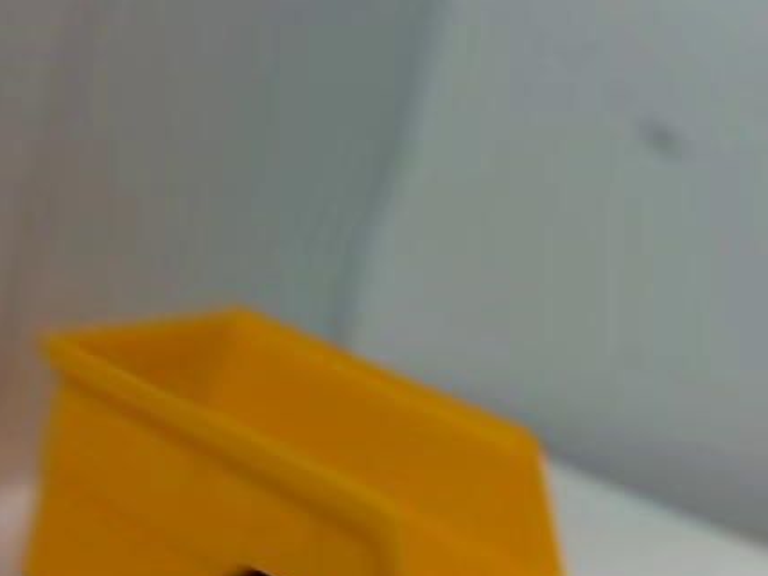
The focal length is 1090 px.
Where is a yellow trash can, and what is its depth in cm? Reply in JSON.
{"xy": [221, 445], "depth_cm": 44.9}
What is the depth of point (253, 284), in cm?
69.2
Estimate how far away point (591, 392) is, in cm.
88.6
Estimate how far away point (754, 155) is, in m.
0.84
